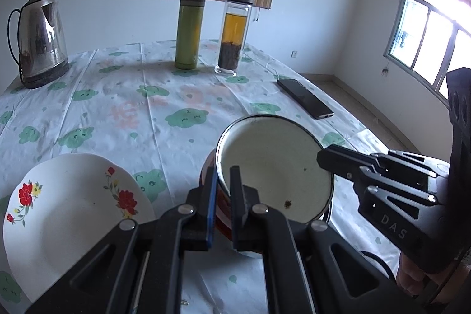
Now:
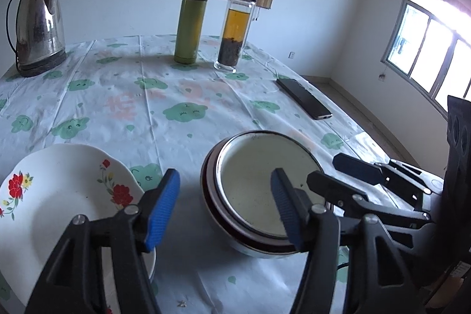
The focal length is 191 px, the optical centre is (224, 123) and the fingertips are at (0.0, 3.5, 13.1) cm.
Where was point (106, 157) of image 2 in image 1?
[111, 165]
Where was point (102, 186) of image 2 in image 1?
[108, 193]
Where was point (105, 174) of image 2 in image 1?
[111, 180]
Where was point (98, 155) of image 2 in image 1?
[104, 163]
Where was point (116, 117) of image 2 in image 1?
[119, 126]
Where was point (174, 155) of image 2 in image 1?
[176, 161]
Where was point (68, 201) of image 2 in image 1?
[77, 208]
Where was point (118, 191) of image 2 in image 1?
[123, 197]
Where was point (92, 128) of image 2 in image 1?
[97, 137]
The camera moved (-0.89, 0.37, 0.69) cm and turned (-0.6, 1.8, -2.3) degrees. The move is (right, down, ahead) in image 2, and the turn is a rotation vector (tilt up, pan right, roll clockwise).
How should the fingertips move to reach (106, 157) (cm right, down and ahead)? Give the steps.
Match in image 1: (111, 165)
Lens distortion: too large to triangulate
Depth by eye: about 15.4 cm
Right of the camera: about -11.1 cm
Down from the camera: about 3.2 cm
Offset = (right, down, depth) - fingertips = (-11.1, 3.2, 15.4) - (0.0, 3.5, 13.1) = (-11.1, -0.3, 2.3) cm
Between the fingers? no
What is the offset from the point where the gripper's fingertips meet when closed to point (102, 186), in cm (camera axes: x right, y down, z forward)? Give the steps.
Match in image 1: (108, 193)
Lens distortion: too large to triangulate
Depth by eye: about 14.5 cm
Right of the camera: about -11.4 cm
Down from the camera: about 5.9 cm
Offset = (right, down, depth) - fingertips = (-11.4, 5.9, 14.5) - (0.0, 3.5, 13.1) = (-11.4, 2.4, 1.4) cm
Between the fingers? no
